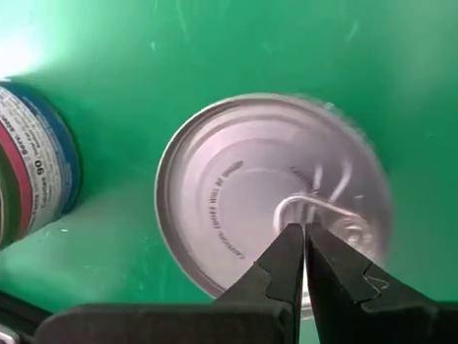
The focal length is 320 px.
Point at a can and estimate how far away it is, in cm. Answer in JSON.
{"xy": [14, 127], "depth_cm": 13.5}
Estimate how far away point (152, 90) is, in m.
0.144
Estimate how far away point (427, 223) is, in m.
0.134
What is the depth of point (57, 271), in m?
0.199
